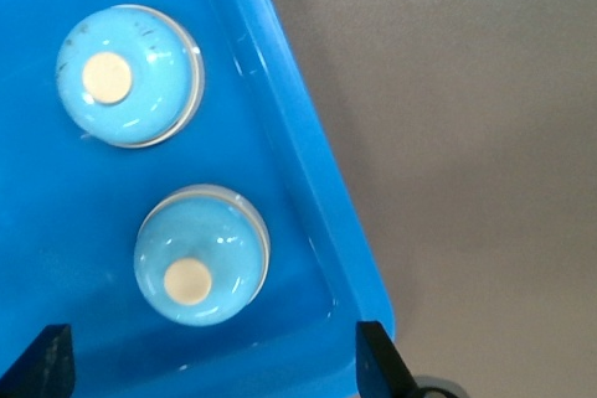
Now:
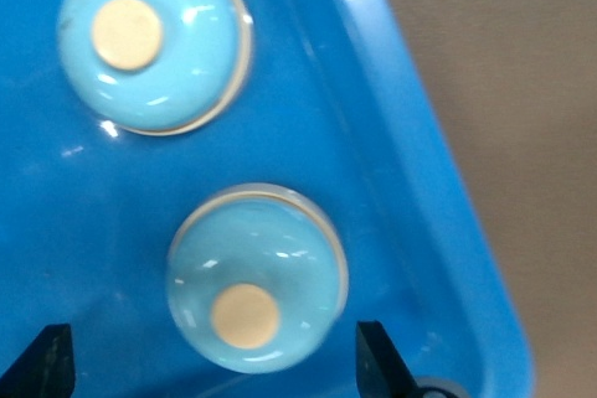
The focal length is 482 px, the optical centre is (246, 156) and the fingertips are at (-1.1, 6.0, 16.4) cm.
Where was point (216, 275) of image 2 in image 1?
[168, 252]
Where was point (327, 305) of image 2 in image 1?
[249, 275]
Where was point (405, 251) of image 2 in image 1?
[313, 237]
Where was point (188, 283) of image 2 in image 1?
[149, 259]
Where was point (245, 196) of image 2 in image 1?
[192, 194]
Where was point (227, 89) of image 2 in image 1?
[184, 112]
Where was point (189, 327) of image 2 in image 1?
[149, 292]
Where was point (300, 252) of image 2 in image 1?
[229, 235]
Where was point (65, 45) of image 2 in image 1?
[62, 81]
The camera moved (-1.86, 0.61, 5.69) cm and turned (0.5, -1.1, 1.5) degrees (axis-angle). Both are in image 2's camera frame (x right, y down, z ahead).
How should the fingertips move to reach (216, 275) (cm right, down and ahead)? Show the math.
Match in image 1: (168, 252)
Lens distortion: small
Corrected for the turn = (168, 252) rotated by (-0.5, 1.1, -1.5) degrees = (180, 258)
Shift in x = 180 - 216 = -36 px
Pixels from centre = 180 - 246 = -66 px
Depth = (focal length * move right - pixels from centre * move ahead) / shift = (482 * (-1.86) - (-66) * 5.69) / (-36) = (-896.52 - (-375.54)) / (-36) = -520.98 / (-36) = 14.5 cm
Right of the camera = (x - centre x) * depth / focal length = (216 - 246) * 14.5 / 482 = -0.9 cm
Down from the camera = (y - centre y) * depth / focal length = (275 - 156) * 14.5 / 482 = 3.6 cm
From the fingertips = (right, down, depth) - fingertips = (-0.9, 3.6, 14.5) - (-1.1, 6.0, 16.4) = (0.2, -2.4, -1.9) cm
Between the fingers? no
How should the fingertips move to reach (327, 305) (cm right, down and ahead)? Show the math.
Match in image 1: (249, 275)
Lens distortion: small
Corrected for the turn = (249, 275) rotated by (-0.5, 1.1, -1.5) degrees = (261, 279)
Shift in x = 261 - 327 = -66 px
Pixels from centre = 261 - 246 = 15 px
Depth = (focal length * move right - pixels from centre * move ahead) / shift = (482 * (-1.86) - 15 * 5.69) / (-66) = (-896.52 - 85.35) / (-66) = -981.87 / (-66) = 14.9 cm
Right of the camera = (x - centre x) * depth / focal length = (327 - 246) * 14.9 / 482 = 2.5 cm
Down from the camera = (y - centre y) * depth / focal length = (305 - 156) * 14.9 / 482 = 4.6 cm
From the fingertips = (right, down, depth) - fingertips = (2.5, 4.6, 14.9) - (-1.1, 6.0, 16.4) = (3.6, -1.4, -1.5) cm
Between the fingers? maybe
